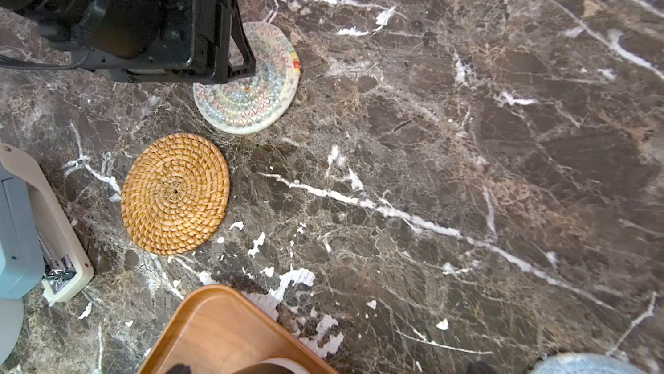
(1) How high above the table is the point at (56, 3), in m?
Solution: 0.145
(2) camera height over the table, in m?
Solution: 0.242
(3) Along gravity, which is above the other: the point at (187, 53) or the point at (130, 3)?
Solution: point at (130, 3)
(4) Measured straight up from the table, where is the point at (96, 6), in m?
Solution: 0.135
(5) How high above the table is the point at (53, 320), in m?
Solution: 0.000
